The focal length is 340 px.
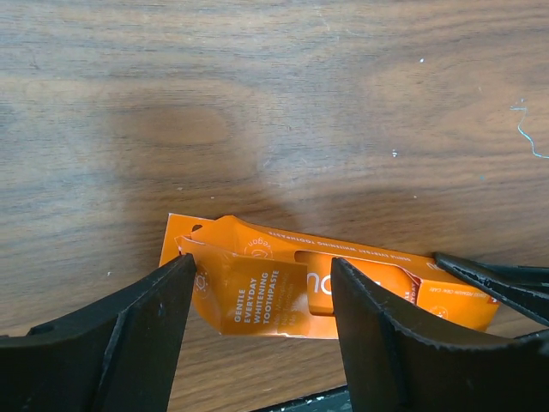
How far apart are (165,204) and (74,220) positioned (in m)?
0.04

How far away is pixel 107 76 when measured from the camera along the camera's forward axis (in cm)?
12.7

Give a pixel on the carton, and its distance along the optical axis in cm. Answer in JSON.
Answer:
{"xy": [274, 287], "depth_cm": 14.1}

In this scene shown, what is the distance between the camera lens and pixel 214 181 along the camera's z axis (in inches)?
6.01

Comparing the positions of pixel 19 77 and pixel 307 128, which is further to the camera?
pixel 307 128

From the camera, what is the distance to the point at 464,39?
166 millimetres

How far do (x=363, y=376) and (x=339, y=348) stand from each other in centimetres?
12.4

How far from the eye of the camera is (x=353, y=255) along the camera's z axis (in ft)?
0.56

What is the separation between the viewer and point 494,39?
0.17 m

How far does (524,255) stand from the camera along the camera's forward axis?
23.4cm

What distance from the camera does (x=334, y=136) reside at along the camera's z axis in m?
0.16

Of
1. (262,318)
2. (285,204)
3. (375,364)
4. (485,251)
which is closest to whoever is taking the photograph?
(375,364)

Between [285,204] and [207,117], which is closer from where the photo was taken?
[207,117]

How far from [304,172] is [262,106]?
3.7cm

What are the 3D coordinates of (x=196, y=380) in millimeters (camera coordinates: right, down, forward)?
(-47, 97, 187)

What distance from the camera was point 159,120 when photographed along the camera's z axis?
0.451ft

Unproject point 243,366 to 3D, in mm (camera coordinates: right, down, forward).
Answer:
(-21, 92, 193)

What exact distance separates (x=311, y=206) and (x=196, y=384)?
0.12m
